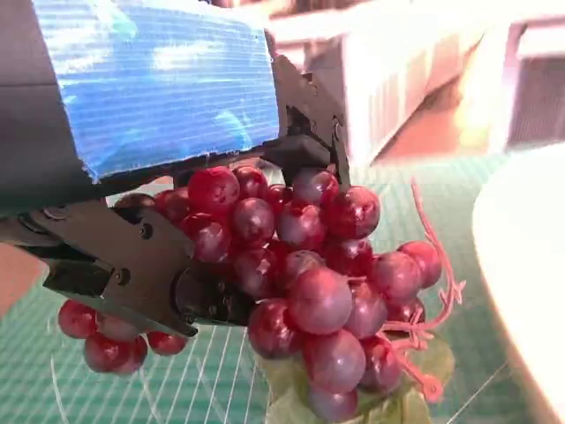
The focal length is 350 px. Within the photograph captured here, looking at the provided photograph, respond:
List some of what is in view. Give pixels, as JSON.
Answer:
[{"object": "grapes", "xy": [309, 266]}]

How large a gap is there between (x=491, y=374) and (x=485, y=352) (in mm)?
11

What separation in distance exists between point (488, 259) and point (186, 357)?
0.512ft

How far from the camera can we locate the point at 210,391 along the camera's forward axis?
170 mm

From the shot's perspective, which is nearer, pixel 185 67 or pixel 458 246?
pixel 185 67

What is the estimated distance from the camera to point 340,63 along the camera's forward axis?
5.155ft

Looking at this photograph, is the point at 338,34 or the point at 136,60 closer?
the point at 136,60

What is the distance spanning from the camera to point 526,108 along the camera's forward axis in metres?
1.136

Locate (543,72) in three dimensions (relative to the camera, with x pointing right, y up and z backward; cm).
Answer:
(80.9, 43.6, -105.8)

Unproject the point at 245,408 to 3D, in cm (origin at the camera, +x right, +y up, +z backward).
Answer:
(-1.6, -9.0, -15.9)

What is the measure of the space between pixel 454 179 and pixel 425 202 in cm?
4.5

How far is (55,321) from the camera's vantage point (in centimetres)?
23.2

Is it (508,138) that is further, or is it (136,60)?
(508,138)

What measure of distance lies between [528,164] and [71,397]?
27.8 cm

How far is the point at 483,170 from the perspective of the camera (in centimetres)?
30.4

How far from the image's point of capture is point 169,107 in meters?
0.063

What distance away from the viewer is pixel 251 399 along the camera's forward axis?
16.3cm

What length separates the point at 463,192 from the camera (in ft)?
0.925
